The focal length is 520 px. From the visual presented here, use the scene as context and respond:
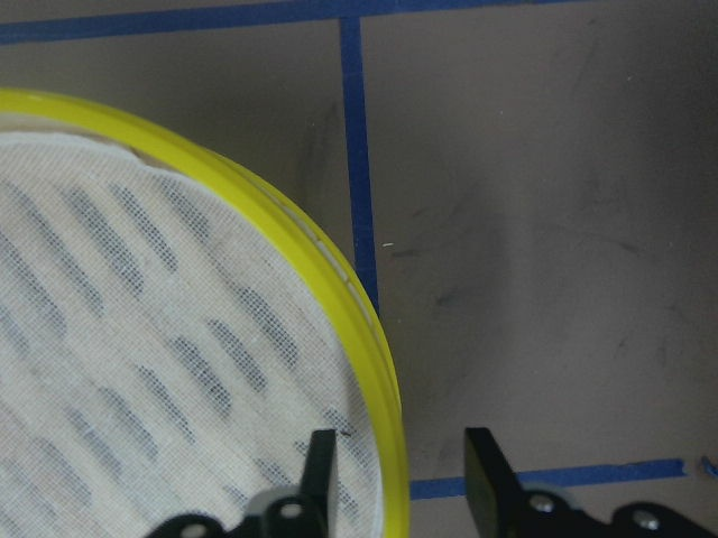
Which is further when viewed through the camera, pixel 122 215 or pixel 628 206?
pixel 628 206

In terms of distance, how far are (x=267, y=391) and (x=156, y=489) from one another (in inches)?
1.97

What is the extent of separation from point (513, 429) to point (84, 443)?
0.629ft

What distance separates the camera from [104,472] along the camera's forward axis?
0.562ft

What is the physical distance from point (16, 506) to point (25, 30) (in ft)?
0.688

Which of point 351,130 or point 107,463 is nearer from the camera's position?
point 107,463

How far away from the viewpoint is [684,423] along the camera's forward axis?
10.34 inches

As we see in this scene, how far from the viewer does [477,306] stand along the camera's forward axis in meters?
0.256

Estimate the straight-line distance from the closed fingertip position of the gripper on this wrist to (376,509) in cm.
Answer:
2.0

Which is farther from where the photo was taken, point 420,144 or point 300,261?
point 420,144

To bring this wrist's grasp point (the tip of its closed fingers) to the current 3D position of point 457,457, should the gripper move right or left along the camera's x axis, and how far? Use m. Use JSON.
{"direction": "right", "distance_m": 0.035}

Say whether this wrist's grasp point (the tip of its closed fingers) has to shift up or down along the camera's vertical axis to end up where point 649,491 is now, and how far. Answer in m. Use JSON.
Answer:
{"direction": "down", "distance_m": 0.056}

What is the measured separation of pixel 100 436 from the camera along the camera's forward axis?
170mm

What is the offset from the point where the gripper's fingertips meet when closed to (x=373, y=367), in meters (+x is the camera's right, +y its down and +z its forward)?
(-0.009, -0.032, -0.018)

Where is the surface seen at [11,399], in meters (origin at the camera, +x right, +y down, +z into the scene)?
(-0.117, 0.044, 0.170)

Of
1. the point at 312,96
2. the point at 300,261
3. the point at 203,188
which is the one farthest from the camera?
the point at 312,96

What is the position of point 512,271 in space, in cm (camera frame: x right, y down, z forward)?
(7.2, 0.3, 25.6)

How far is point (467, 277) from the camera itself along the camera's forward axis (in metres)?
0.255

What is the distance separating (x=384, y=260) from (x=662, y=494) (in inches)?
7.39

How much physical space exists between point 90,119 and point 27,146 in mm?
37

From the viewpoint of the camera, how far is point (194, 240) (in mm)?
163

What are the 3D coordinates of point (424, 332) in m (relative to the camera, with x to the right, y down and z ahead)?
(0.029, 0.033, 0.257)

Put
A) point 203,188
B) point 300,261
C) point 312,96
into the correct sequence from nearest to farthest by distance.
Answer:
point 300,261, point 203,188, point 312,96

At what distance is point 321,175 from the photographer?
25.1cm

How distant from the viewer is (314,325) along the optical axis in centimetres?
16.2

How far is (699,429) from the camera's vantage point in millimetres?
263

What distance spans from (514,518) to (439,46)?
8.28 inches
